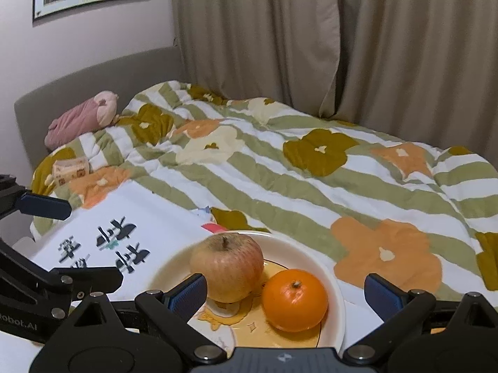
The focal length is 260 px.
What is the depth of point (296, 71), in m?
1.079
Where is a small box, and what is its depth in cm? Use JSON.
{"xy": [70, 171], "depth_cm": 72.1}
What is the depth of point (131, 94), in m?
1.147
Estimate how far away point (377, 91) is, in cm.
103.7
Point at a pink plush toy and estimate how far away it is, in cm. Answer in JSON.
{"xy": [80, 121], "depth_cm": 83.4}
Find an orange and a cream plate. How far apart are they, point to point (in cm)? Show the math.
Orange: pixel (296, 300), depth ~ 21.4 cm
Cream plate: pixel (336, 290), depth ~ 24.1 cm
Gap across the image ~ 4.0 cm
Depth gap = 24.1 - 21.4 = 2.7 cm
Distance = sqrt(gap across the image**2 + depth gap**2) = sqrt(4.0**2 + 2.7**2) = 4.8 cm
